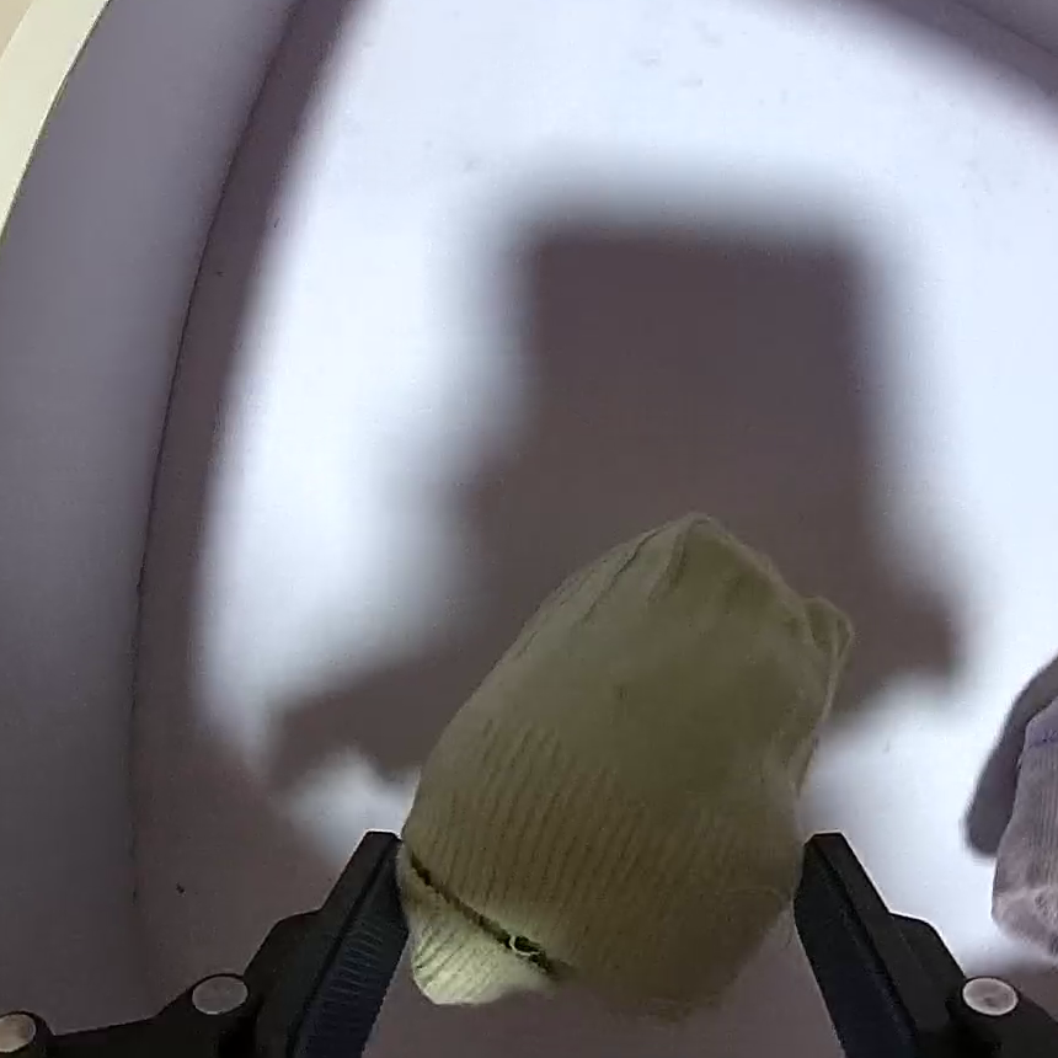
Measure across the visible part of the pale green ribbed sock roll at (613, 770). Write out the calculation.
Physical size ≈ 5.5 cm
Endpoints: (443, 732), (800, 813)
Apparent size = √((800 - 443)² + (813 - 732)²) = 366 px
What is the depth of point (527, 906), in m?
0.100
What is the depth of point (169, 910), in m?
0.159
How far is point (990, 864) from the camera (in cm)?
20.7
